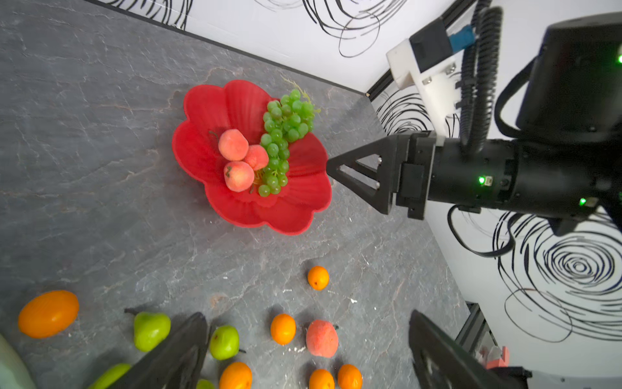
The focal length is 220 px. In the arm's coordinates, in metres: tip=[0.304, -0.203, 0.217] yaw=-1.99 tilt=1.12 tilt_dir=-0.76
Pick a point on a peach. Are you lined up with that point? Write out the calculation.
Peach: pixel (232, 142)
Where the gripper would land if lowered straight down: (200, 330)
Gap right in the picture ≈ -0.021 m, ignoring height (the point only appears right of the landing spot because of the viewpoint)
Gap up in the picture ≈ 0.212 m
Picture right, in the arm's axes = (cos(yaw), sin(yaw)) = (cos(-1.99), sin(-1.99)) = (-0.407, -0.913)
Picture up, in the arm's axes = (-sin(yaw), cos(yaw)) = (0.913, -0.407)
Move = gap right · picture right + gap up · picture up = -0.021 · (-0.407, -0.913) + 0.212 · (0.913, -0.407) = (0.202, -0.067) m
New position = tip + move = (0.304, -0.203) + (0.202, -0.067) = (0.506, -0.270) m
Length of the move = √(0.202² + (-0.067)²) = 0.213 m
Lined up (within 0.02 m)? 0.213 ≥ 0.02, so no
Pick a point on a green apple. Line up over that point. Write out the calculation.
Green apple: pixel (225, 338)
Where the gripper would land if lowered straight down: (200, 330)
Gap right in the picture ≈ 0.021 m
Gap up in the picture ≈ -0.007 m
Picture right, in the arm's axes = (cos(yaw), sin(yaw)) = (cos(-1.99), sin(-1.99)) = (-0.407, -0.913)
Picture up, in the arm's axes = (-sin(yaw), cos(yaw)) = (0.913, -0.407)
Move = gap right · picture right + gap up · picture up = 0.021 · (-0.407, -0.913) + (-0.007) · (0.913, -0.407) = (-0.015, -0.016) m
New position = tip + move = (0.304, -0.203) + (-0.015, -0.016) = (0.289, -0.219) m
Length of the move = √((-0.015)² + (-0.016)²) = 0.022 m
Already lined up (within 0.02 m)? 0.022 ≥ 0.02, so no
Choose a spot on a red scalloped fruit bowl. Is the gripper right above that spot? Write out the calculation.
Red scalloped fruit bowl: pixel (219, 108)
Where the gripper would land if lowered straight down: (200, 330)
Gap right in the picture ≈ -0.047 m, ignoring height (the point only appears right of the landing spot because of the viewpoint)
Gap up in the picture ≈ 0.281 m
Picture right, in the arm's axes = (cos(yaw), sin(yaw)) = (cos(-1.99), sin(-1.99)) = (-0.407, -0.913)
Picture up, in the arm's axes = (-sin(yaw), cos(yaw)) = (0.913, -0.407)
Move = gap right · picture right + gap up · picture up = -0.047 · (-0.407, -0.913) + 0.281 · (0.913, -0.407) = (0.276, -0.071) m
New position = tip + move = (0.304, -0.203) + (0.276, -0.071) = (0.580, -0.274) m
Length of the move = √(0.276² + (-0.071)²) = 0.285 m
Lined up (within 0.02 m)? 0.285 ≥ 0.02, so no
